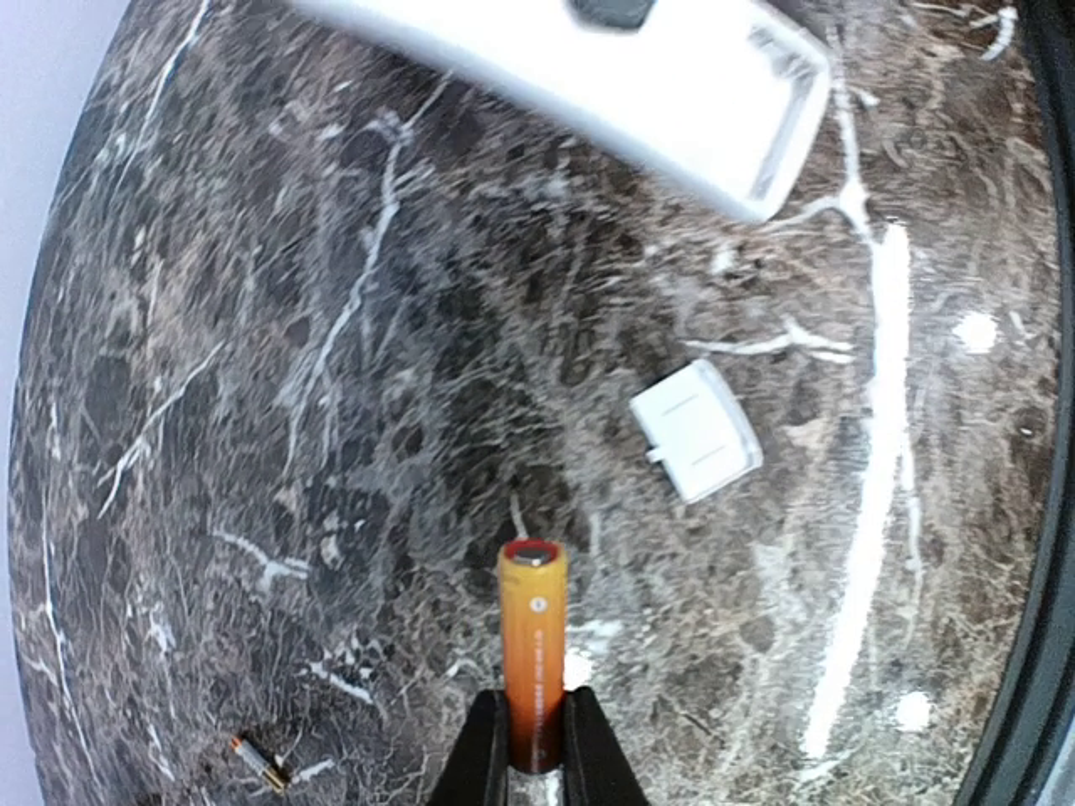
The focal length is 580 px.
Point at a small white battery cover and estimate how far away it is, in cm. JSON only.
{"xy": [696, 427], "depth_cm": 22.4}
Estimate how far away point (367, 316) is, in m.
0.268
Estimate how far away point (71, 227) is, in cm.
35.4
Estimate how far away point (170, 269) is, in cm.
31.1
